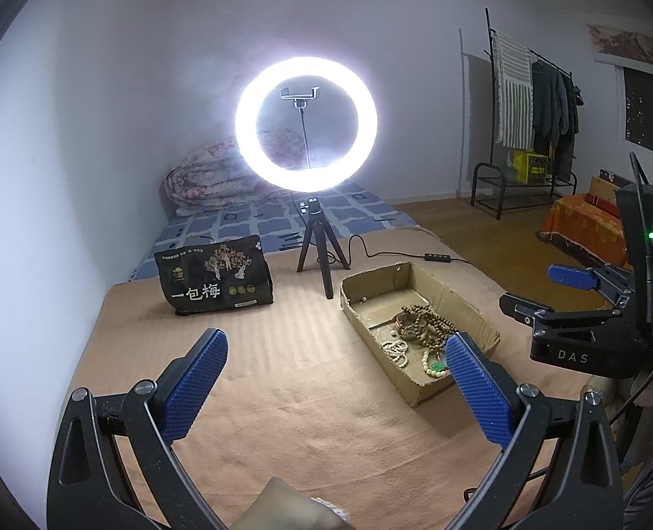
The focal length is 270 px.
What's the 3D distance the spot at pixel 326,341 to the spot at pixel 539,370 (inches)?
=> 15.0 inches
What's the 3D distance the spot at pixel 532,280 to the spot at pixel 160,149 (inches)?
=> 76.8 inches
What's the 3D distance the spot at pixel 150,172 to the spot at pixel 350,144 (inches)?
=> 38.3 inches
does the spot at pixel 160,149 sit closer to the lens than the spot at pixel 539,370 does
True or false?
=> false
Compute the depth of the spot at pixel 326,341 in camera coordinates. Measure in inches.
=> 17.5 inches
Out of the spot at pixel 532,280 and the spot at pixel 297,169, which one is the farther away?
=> the spot at pixel 532,280
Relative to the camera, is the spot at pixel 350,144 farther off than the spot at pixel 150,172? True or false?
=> false
